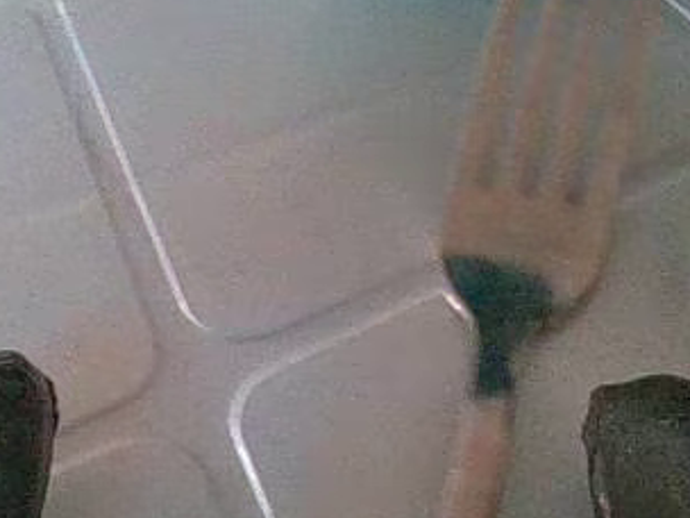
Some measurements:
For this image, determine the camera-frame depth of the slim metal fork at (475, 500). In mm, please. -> 102 mm
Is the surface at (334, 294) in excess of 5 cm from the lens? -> Yep
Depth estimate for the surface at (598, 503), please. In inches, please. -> 4.0 in
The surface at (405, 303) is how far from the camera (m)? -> 0.124 m
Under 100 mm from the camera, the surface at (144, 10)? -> Nope
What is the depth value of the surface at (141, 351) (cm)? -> 11.7 cm
